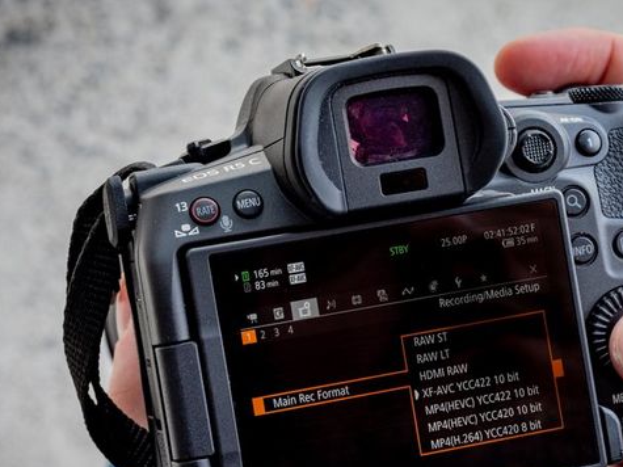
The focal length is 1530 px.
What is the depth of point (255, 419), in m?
0.34
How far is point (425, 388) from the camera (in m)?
0.35
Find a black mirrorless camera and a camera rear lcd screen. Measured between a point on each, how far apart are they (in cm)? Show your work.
Black mirrorless camera: at (409, 287), depth ≈ 34.7 cm
Camera rear lcd screen: at (404, 361), depth ≈ 34.7 cm
Difference in the image plane ≈ 1.7 cm
Depth difference = 34.7 − 34.7 = 0.0 cm
Straight-line distance = √(difference in the image plane² + depth difference²) = √(1.7² + 0.0²) = 1.7 cm
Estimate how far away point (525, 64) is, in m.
0.44
